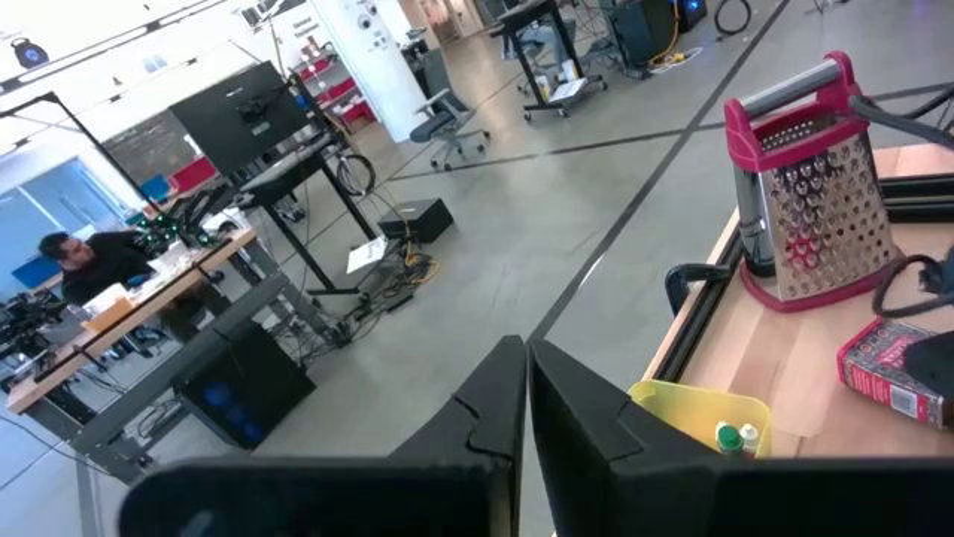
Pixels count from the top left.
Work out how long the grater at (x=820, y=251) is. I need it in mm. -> 242
